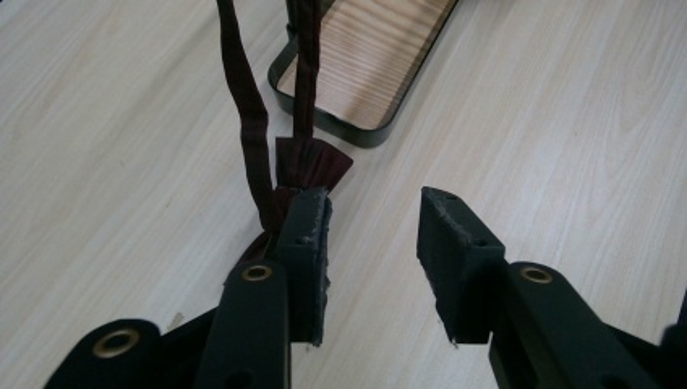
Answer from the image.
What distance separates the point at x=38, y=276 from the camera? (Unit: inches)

Roughly 9.6 inches from the viewpoint.

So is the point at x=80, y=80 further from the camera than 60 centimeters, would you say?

no

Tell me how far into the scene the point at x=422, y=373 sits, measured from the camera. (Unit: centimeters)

22.3 centimeters.

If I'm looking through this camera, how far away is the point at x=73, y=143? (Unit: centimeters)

27.5 centimeters or so.

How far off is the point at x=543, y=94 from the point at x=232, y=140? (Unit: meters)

My estimate is 0.250 meters.

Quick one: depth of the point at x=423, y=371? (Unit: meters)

0.223 meters.

